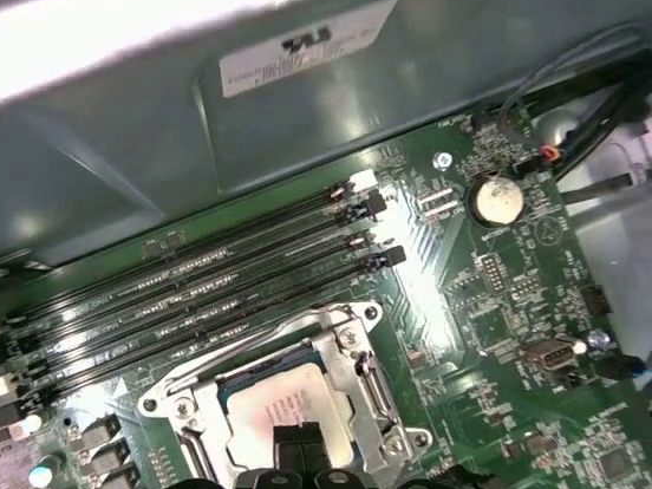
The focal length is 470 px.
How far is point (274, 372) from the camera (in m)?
0.18
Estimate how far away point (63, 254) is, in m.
0.18
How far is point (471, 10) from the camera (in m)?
0.09
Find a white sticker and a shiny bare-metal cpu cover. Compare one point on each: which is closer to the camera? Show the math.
White sticker: at (311, 47), depth ~ 7.9 cm
Shiny bare-metal cpu cover: at (363, 380), depth ~ 18.3 cm
Comparison: 7.9 < 18.3
Closer: white sticker
